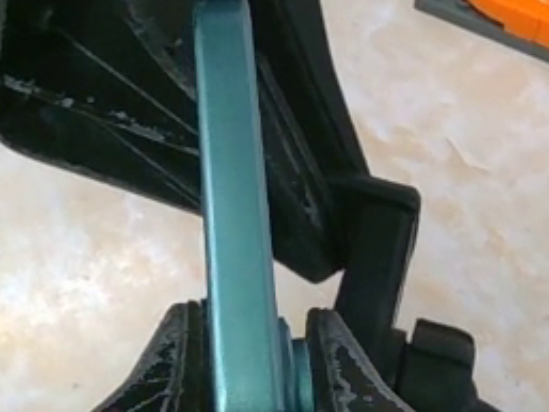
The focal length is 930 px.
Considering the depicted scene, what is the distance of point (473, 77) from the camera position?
1.477 ft

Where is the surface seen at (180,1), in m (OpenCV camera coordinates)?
(-0.015, -0.032, 0.145)

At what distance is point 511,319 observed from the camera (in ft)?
1.292

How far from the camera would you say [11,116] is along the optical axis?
18.5 cm

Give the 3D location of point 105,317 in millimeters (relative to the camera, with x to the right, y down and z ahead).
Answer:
(-73, 48, 405)

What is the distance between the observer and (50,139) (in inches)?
7.44

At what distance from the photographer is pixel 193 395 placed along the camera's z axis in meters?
0.104

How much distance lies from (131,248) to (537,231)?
18.2 centimetres

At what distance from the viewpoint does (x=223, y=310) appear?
0.331ft

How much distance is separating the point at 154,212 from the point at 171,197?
9.27 inches

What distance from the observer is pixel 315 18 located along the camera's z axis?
6.93 inches

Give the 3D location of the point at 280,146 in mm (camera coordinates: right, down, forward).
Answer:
(1, -11, 174)

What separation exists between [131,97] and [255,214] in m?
0.075

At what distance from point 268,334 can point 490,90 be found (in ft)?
1.208

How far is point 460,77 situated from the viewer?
450 mm

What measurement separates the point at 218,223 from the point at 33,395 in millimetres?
311

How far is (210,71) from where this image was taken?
116mm
